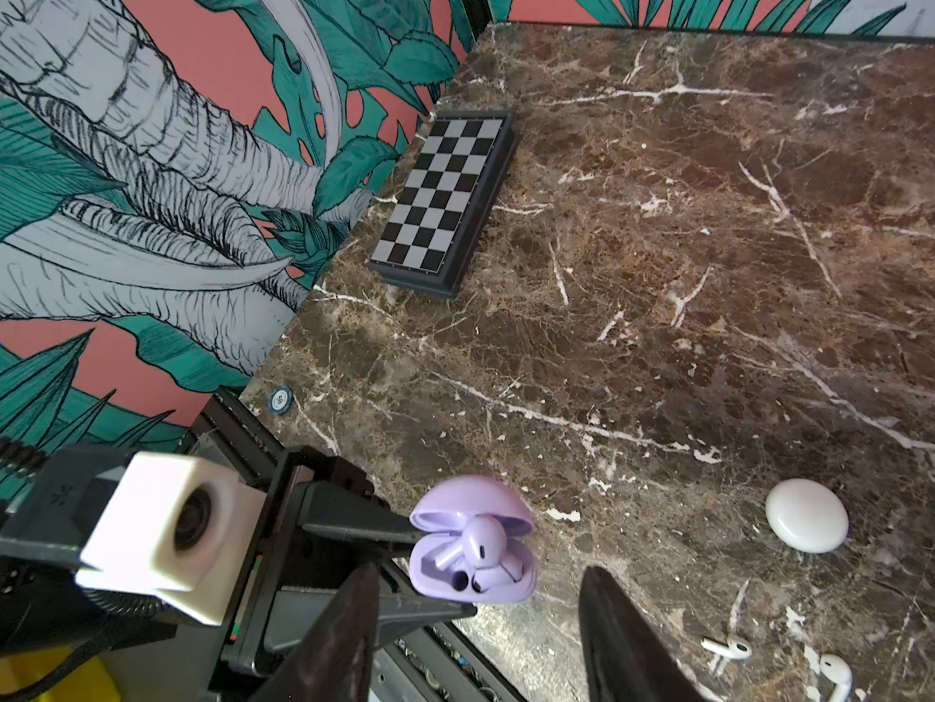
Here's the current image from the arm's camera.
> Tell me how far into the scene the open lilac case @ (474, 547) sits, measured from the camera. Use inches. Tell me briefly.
5.5 inches or so.
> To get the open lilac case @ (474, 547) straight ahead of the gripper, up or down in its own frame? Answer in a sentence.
It's down.
